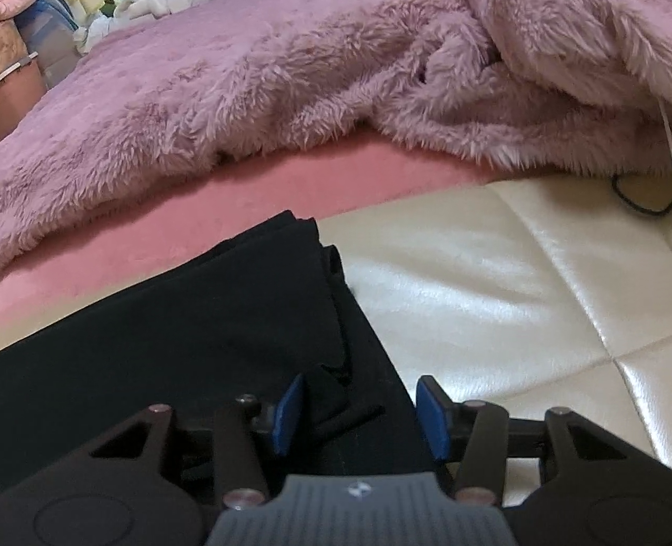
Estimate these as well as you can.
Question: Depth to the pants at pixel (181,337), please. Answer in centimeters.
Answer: It's about 18.2 cm away.

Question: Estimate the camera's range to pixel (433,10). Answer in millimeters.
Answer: Looks like 245 mm.

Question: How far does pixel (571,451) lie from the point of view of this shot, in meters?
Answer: It's about 0.063 m away.

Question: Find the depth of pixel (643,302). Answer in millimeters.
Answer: The depth is 166 mm.

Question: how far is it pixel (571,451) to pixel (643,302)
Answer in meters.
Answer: I get 0.160 m.

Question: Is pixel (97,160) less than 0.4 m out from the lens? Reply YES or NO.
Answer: YES

